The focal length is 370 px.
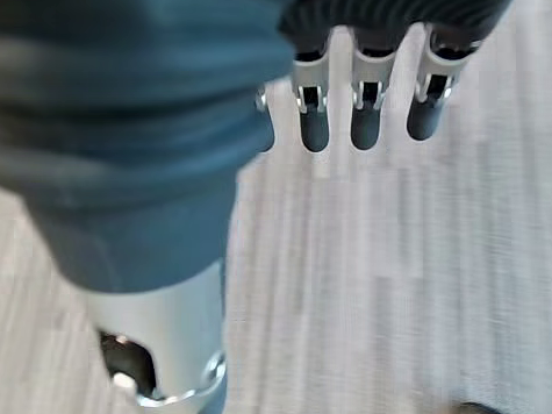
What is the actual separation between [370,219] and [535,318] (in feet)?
1.020

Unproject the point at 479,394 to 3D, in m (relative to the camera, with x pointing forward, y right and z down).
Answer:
(0.533, 0.309, 0.285)

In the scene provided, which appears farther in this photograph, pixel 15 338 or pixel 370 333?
pixel 15 338

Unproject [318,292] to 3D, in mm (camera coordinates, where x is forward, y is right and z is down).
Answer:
(725, 88, 173)

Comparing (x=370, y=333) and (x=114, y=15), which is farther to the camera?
(x=370, y=333)

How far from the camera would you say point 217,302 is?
65mm

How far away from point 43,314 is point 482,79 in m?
1.371

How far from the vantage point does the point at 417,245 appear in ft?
2.133

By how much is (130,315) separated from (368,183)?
0.719m

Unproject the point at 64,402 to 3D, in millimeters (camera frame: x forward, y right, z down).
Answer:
(1025, -583, 542)

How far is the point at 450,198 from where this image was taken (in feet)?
2.114

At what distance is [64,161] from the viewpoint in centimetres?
4.5

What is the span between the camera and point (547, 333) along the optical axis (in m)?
0.511

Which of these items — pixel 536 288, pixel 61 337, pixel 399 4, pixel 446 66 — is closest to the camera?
pixel 399 4

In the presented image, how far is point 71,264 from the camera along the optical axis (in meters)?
0.053

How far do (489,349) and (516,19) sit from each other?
612 millimetres

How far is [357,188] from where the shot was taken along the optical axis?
750 millimetres

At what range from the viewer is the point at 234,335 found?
2.632 ft

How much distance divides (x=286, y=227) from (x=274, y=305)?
171 mm

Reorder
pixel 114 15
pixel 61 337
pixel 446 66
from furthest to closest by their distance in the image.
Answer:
pixel 61 337 > pixel 446 66 > pixel 114 15

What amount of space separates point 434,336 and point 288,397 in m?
0.301

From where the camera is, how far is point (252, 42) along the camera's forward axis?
0.048 metres

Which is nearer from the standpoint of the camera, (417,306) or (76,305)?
(417,306)
